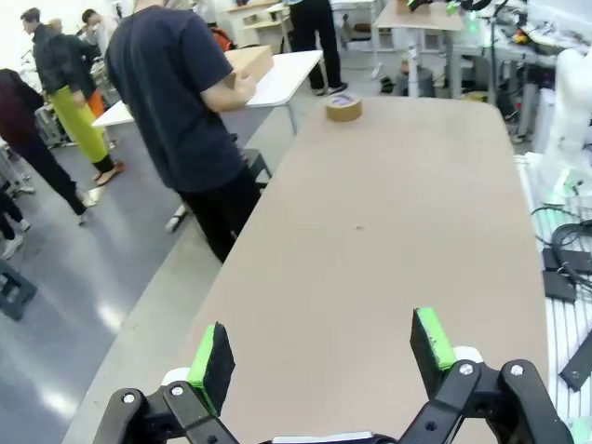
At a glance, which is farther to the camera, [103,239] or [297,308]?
[103,239]

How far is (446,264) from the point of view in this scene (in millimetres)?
543

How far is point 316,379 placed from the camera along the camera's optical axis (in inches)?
17.85

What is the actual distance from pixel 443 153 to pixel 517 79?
1905mm

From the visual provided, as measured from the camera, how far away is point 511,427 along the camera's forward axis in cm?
7.2

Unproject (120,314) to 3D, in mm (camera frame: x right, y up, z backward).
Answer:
(-1013, -529, -1715)

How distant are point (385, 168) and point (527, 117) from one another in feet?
6.552

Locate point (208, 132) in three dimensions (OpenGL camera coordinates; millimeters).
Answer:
(-272, 280, -1006)

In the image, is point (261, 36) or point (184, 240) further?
point (261, 36)

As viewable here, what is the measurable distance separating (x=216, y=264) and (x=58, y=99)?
1939 millimetres

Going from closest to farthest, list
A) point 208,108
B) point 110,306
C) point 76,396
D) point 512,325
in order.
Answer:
point 512,325, point 208,108, point 76,396, point 110,306

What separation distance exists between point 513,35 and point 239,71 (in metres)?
2.052

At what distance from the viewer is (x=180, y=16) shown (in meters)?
0.779

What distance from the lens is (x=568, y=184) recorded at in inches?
28.39

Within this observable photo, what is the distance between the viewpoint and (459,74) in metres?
1.981

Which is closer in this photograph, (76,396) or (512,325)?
(512,325)

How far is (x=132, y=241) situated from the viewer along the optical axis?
6.968 ft

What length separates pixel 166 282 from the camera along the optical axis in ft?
5.969

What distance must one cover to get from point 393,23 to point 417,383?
1988mm

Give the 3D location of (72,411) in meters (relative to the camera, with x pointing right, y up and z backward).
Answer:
(-1.190, -1.004, -1.298)

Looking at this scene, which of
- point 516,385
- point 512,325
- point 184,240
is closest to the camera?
point 516,385

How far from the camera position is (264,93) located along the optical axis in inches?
48.12

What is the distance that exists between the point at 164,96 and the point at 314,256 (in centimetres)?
65.3
